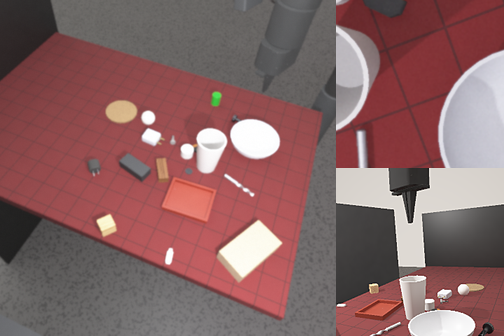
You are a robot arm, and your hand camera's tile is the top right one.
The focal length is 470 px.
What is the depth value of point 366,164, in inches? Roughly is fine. 16 in
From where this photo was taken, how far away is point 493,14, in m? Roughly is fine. 0.39 m
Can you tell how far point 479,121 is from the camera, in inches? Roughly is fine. 16 in
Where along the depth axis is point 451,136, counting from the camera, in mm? 383 mm
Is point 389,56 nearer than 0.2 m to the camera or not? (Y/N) N
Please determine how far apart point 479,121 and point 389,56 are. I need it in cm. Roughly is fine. 10 cm
